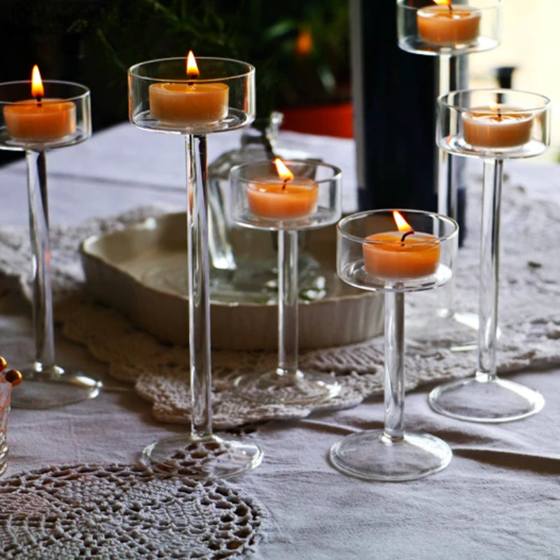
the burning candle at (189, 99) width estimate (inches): 1.5
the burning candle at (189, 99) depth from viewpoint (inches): 29.6
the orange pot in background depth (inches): 67.9
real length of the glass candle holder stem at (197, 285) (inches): 5.9
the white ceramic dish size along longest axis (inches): 7.2
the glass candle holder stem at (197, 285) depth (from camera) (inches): 31.6
